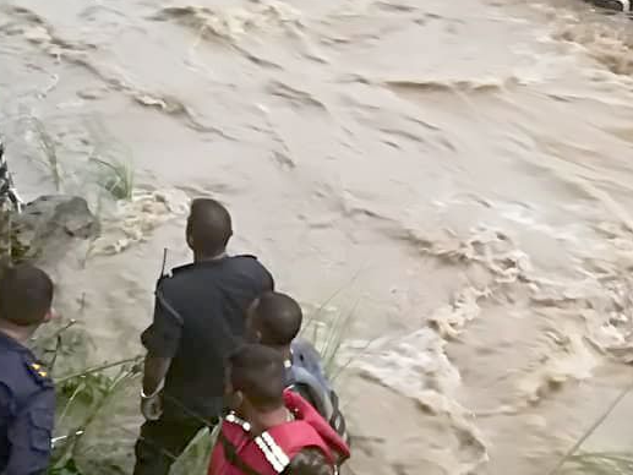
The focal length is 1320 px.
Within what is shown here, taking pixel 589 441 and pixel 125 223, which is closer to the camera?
pixel 589 441

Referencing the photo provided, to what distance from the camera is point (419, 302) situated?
624cm

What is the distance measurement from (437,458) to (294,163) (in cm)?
274

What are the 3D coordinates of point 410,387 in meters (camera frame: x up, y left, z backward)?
(-0.63, -0.40, -5.63)

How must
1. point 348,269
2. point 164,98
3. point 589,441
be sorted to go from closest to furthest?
point 589,441 < point 348,269 < point 164,98

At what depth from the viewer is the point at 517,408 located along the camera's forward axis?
18.2 feet

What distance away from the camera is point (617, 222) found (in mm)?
6993

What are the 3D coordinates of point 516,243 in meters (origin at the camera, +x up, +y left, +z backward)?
(-0.03, -1.02, -6.77)

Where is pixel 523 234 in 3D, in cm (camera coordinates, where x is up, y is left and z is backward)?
(1, -108, -686)

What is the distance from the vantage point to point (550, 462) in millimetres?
5199

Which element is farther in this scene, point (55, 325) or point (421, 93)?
point (421, 93)

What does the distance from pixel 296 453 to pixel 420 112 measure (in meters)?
5.11

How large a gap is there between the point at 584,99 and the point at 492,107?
1.95 feet

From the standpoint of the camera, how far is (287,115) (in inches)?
317

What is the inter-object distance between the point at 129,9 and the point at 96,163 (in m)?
2.31

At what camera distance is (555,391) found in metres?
5.69

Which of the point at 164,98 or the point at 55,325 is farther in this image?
the point at 164,98

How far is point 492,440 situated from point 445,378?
44 cm

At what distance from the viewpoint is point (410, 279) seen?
6428 millimetres

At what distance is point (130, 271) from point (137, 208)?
0.66 m

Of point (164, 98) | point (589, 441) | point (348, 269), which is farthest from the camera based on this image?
point (164, 98)

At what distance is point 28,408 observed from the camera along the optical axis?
10.6ft

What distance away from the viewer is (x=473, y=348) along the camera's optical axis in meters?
5.94
